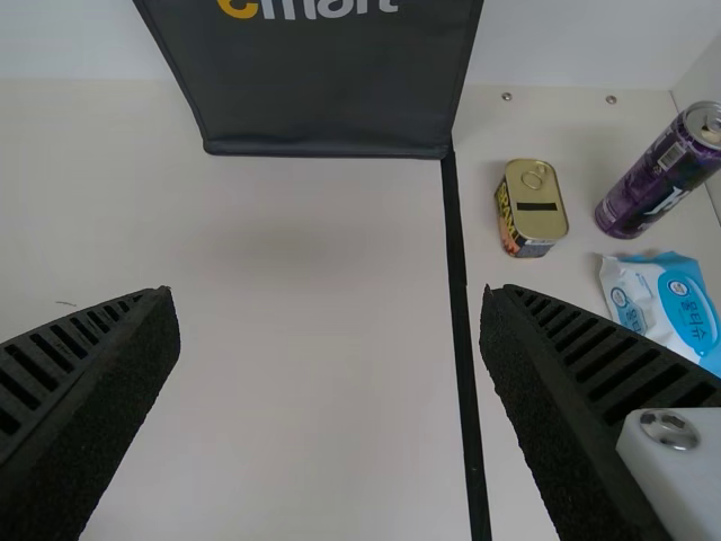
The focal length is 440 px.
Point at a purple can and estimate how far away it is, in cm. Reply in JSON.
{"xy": [664, 171], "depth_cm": 40.2}
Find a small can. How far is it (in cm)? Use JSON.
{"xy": [532, 207], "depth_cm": 46.0}
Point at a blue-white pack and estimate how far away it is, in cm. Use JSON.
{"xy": [665, 302], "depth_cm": 40.8}
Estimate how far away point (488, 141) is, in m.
0.556
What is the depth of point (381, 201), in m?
0.515
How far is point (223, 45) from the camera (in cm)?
41.1
